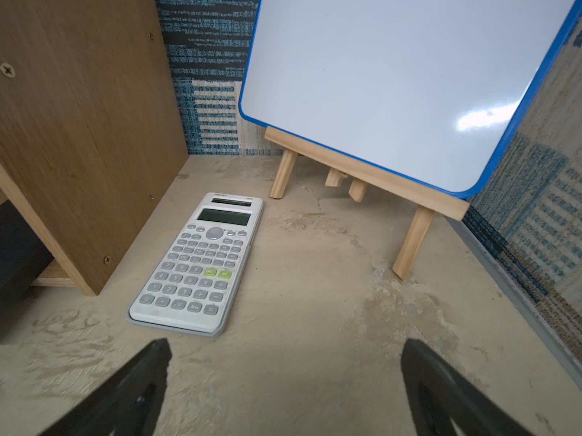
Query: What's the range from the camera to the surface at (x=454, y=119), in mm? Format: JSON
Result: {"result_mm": 205}
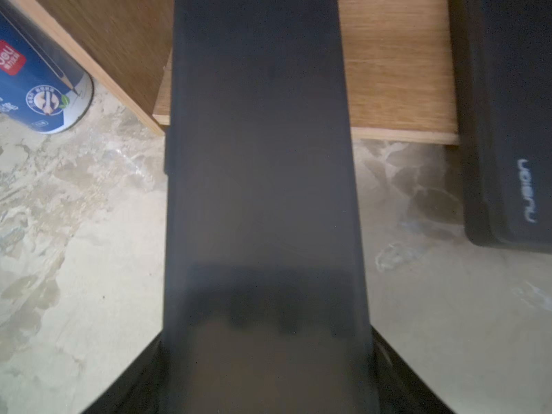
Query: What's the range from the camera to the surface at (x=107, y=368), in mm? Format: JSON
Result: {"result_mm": 151}
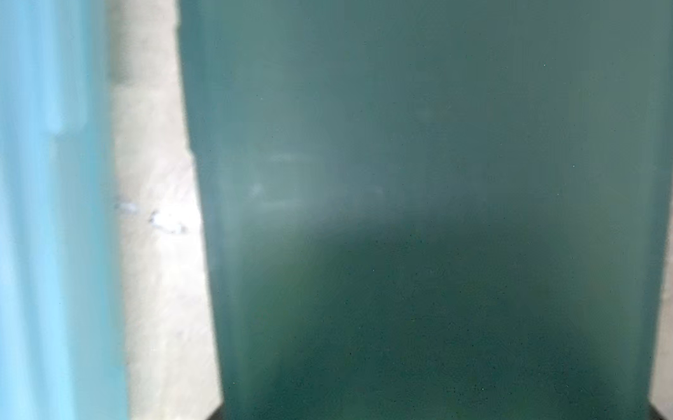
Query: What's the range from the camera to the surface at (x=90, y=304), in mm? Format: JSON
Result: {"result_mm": 112}
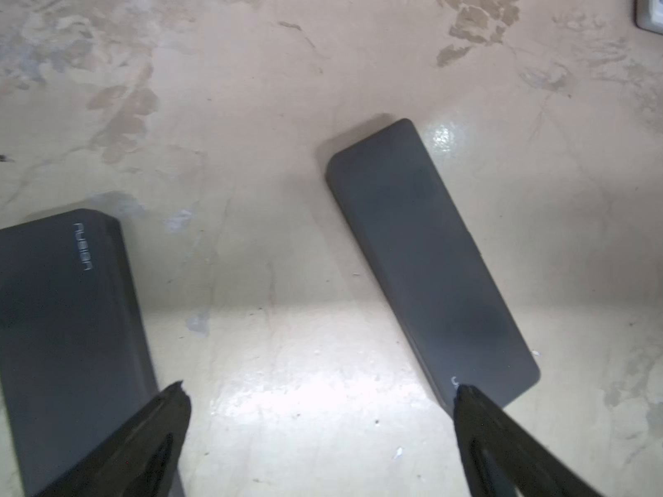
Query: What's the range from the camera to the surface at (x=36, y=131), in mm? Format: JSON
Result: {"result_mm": 183}
